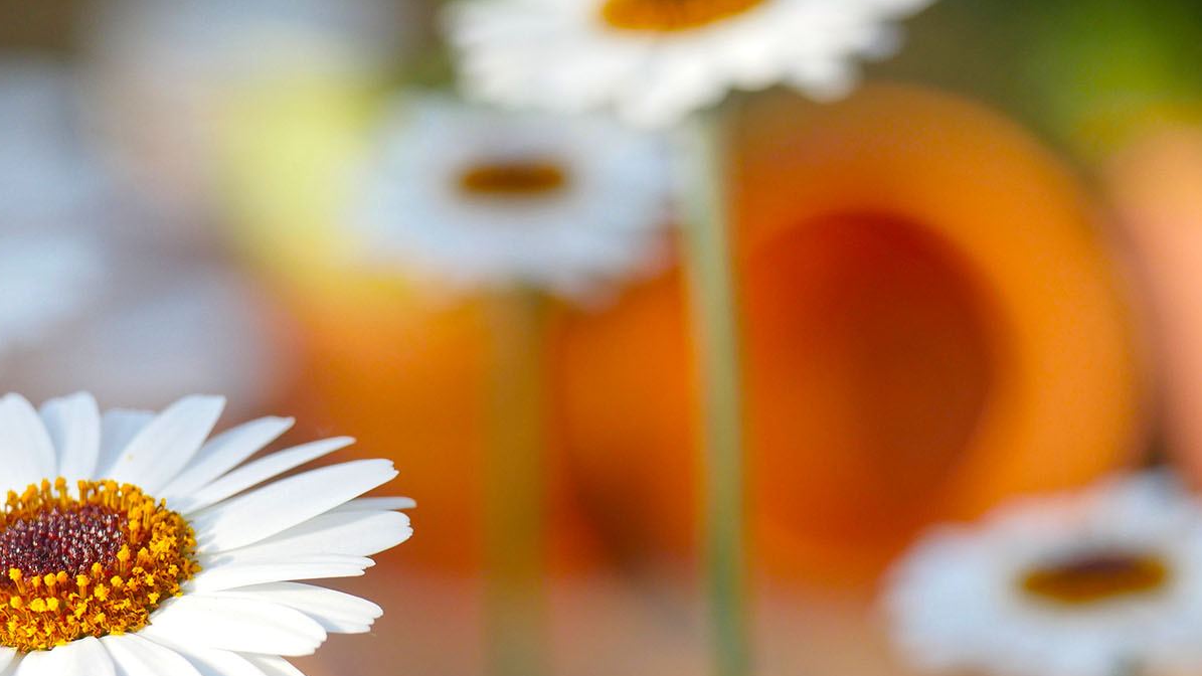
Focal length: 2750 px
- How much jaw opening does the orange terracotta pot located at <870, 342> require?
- 100 mm.
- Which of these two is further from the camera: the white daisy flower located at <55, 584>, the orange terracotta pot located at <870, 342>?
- The orange terracotta pot.
